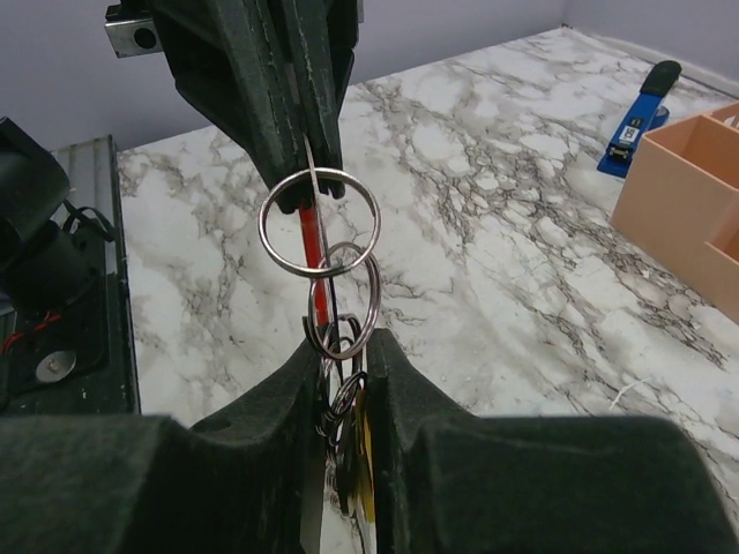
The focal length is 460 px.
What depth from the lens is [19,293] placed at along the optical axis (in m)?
0.362

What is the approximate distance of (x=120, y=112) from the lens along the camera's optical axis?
58.8 cm

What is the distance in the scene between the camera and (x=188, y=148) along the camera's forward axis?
568 millimetres

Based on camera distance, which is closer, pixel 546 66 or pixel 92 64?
pixel 92 64

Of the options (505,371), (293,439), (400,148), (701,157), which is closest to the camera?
(293,439)

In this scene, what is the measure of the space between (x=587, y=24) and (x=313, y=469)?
2.854 ft

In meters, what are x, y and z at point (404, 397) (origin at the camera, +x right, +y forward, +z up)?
(0.006, 0.087, -0.023)

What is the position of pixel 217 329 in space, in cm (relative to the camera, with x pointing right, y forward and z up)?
(-12.4, 36.7, -4.1)

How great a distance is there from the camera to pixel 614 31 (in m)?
0.694

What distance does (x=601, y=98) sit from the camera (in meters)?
0.562

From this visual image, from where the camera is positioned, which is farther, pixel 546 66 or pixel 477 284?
pixel 546 66

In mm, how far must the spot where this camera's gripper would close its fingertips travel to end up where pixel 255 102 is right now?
82

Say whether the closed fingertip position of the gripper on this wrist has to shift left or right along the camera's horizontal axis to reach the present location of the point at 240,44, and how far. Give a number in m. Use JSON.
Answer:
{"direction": "left", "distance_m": 0.019}

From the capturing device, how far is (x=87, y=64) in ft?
1.763

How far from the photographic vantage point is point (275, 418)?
0.076 metres

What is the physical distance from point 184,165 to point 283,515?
549 mm

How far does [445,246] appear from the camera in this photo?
409 millimetres

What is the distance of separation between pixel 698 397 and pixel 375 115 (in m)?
0.454

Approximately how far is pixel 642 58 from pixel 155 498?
0.793 metres

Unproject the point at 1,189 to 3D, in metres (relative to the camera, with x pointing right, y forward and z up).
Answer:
(-0.248, 0.302, 0.060)

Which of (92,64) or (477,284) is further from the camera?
(92,64)

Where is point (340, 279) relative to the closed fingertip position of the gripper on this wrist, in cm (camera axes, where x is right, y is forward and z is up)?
(-2.0, 24.3, 1.8)

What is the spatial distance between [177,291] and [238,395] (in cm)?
12.9

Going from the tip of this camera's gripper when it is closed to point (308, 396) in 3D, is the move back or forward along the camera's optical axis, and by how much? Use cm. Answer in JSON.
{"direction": "back", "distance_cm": 5.7}

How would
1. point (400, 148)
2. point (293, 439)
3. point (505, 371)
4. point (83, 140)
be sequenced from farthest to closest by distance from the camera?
point (83, 140), point (400, 148), point (505, 371), point (293, 439)

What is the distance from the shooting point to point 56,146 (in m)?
0.588

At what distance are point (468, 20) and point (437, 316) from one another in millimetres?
560
